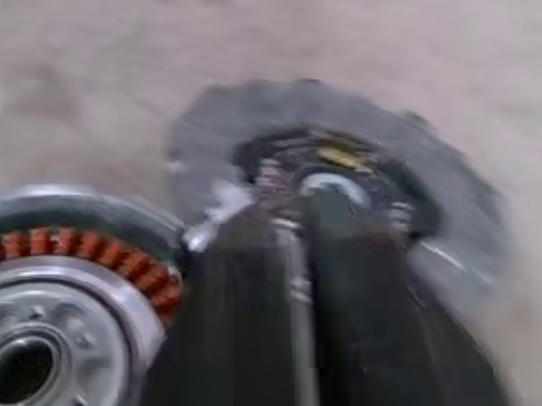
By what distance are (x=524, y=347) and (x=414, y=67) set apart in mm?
101

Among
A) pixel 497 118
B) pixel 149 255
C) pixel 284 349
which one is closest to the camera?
pixel 284 349

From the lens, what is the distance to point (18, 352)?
149 mm

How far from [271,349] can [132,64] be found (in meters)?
0.187

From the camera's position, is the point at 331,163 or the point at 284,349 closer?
the point at 284,349

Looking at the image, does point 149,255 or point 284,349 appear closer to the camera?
point 284,349

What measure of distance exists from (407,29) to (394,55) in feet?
0.049

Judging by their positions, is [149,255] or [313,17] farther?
[313,17]

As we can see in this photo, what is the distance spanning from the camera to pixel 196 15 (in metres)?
0.256

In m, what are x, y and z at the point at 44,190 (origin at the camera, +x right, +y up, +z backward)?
(-0.056, 0.003, -0.172)

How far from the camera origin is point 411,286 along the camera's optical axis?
0.246ft

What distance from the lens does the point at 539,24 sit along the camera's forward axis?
0.821 feet

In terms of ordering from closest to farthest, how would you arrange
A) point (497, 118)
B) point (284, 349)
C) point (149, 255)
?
point (284, 349) < point (149, 255) < point (497, 118)

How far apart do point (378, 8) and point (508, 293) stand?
4.76 inches

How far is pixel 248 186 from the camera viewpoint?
0.597 feet

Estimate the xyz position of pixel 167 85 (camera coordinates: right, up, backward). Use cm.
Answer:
(-3.4, 3.9, -23.0)

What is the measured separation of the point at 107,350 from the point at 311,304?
8.4cm

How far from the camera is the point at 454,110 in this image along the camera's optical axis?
22.3 cm

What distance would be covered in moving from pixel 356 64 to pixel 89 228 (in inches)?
4.38

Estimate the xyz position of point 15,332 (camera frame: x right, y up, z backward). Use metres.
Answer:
(-0.055, -0.028, -0.151)

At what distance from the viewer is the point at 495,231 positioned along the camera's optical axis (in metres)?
0.194

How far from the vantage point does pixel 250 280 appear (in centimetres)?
7.5

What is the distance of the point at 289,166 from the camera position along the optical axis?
0.196 meters
